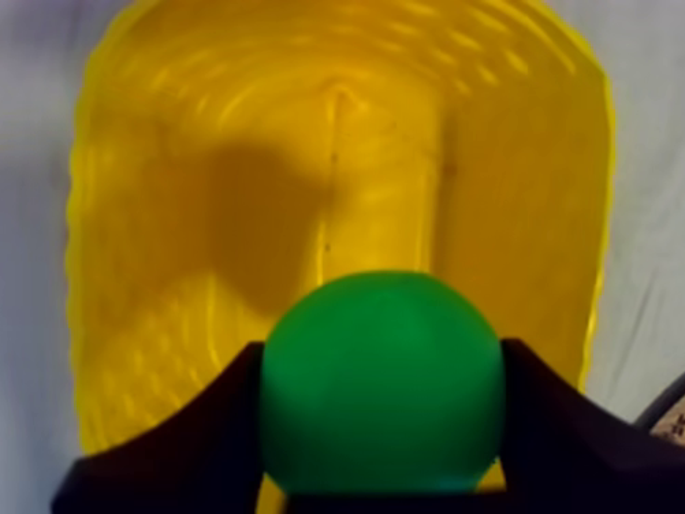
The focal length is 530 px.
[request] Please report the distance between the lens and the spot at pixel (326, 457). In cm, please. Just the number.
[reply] 11.0
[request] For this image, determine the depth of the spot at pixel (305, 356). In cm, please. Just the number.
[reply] 11.6
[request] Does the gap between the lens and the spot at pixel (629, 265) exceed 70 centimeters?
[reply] No.
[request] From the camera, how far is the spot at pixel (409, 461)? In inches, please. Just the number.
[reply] 4.2
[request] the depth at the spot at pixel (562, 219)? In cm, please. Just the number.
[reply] 19.0
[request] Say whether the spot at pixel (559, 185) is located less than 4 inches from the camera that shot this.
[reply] No.
